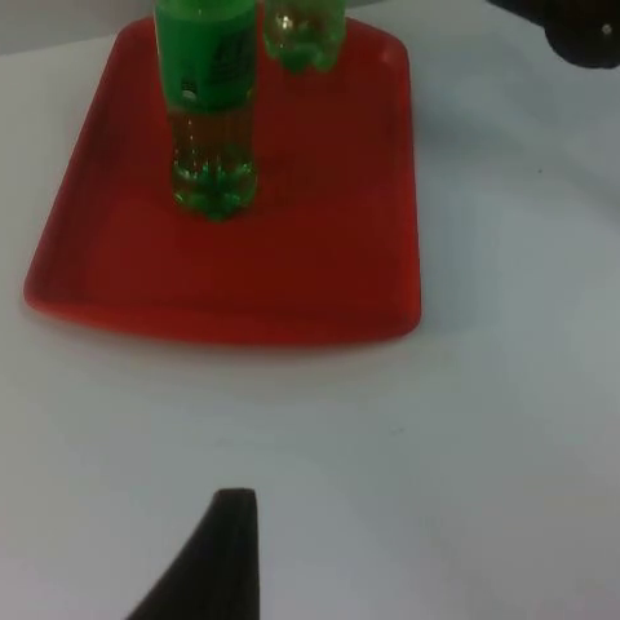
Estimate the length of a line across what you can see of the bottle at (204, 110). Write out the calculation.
Physical span ≈ 5.4 cm
Edges: (167, 110), (252, 110)
Span in the image = 252 − 167 = 85 px
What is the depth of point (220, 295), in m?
0.521
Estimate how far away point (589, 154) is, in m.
0.635
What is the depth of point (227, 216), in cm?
56.5
